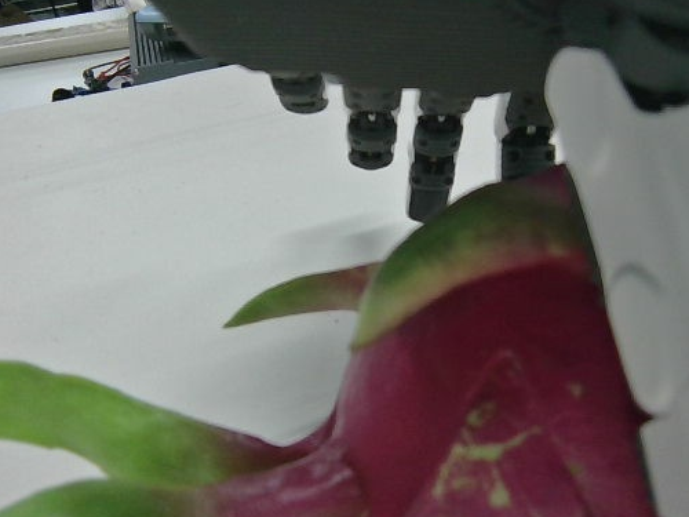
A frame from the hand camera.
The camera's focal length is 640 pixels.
Tell me how much more distant the spot at pixel (360, 199) is than the fruit located at (511, 441).
A: 510mm
B: 243mm
B: 243mm
Tell me how far into the scene the spot at pixel (88, 276) sits, measured from the camera.
A: 309mm
B: 146mm
A: 309mm
I'm checking: the spot at pixel (445, 57) further than 200mm from the camera?
A: Yes
B: No
B: No
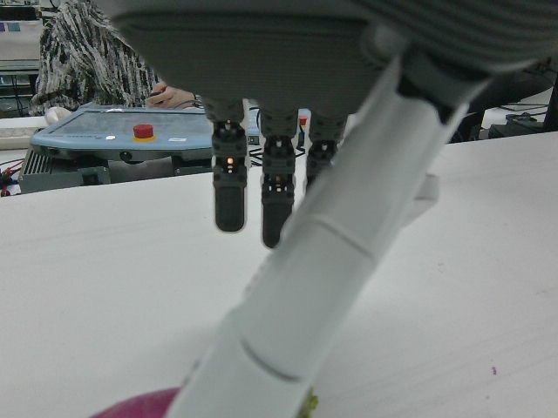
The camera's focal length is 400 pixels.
Tell me how much more distant the seated person located at (82, 52) is than the spot at pixel (528, 218).
A: 2226mm
B: 1277mm
C: 421mm
D: 733mm
D: 733mm
Tell me how far into the scene the spot at pixel (432, 289) sits, measured from the camera.
A: 564mm
B: 346mm
B: 346mm
I'm checking: the spot at pixel (180, 138) further than 300mm from the camera?
A: No
B: Yes
B: Yes
